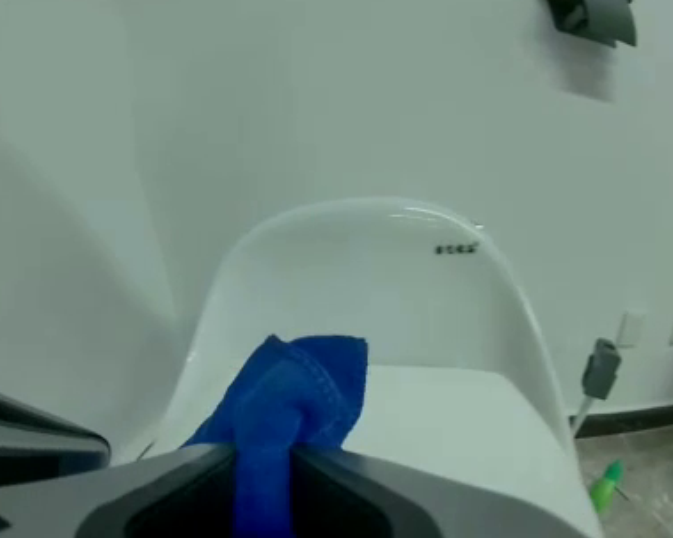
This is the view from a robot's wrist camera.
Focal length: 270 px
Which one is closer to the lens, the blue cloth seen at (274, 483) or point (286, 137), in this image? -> the blue cloth seen at (274, 483)
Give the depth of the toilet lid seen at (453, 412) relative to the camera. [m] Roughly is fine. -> 0.21 meters
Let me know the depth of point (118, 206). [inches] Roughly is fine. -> 20 inches
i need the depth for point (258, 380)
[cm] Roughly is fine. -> 10 centimeters
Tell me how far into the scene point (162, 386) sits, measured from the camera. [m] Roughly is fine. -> 0.60 meters
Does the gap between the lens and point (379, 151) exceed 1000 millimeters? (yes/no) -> no
